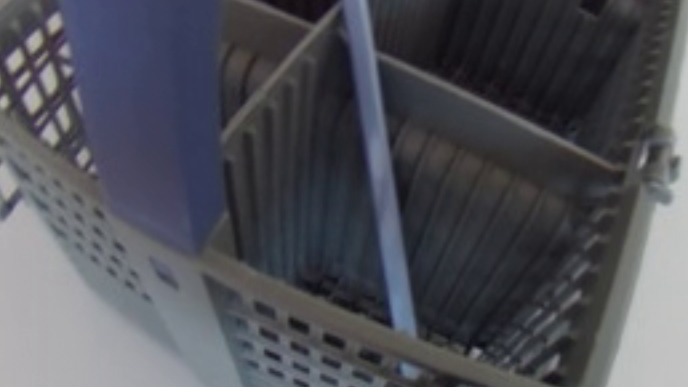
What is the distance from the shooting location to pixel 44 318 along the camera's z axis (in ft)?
0.669

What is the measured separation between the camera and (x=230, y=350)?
6.01 inches

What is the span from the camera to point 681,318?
0.222 meters

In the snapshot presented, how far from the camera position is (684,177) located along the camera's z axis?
266mm
